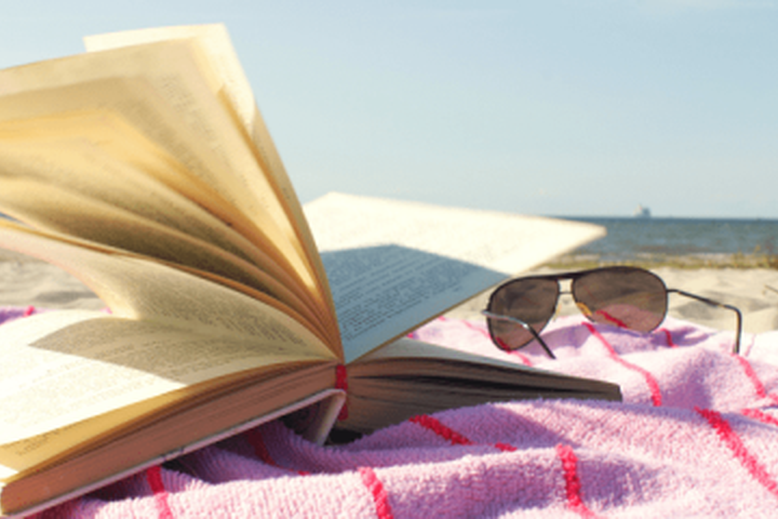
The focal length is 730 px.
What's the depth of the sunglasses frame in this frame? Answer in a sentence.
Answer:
The sunglasses frame has a depth from the camera of 0.472 metres.
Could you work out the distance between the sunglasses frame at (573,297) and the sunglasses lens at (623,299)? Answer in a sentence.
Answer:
Going straight from the sunglasses frame at (573,297) to the sunglasses lens at (623,299) covers 0.032 metres.
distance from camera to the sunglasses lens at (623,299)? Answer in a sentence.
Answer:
The distance from the camera to the sunglasses lens at (623,299) is 0.456 metres.
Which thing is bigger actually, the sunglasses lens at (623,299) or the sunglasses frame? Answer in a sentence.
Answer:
Comparing the real dimensions of the sunglasses lens at (623,299) and the sunglasses frame, the bigger is the sunglasses frame.
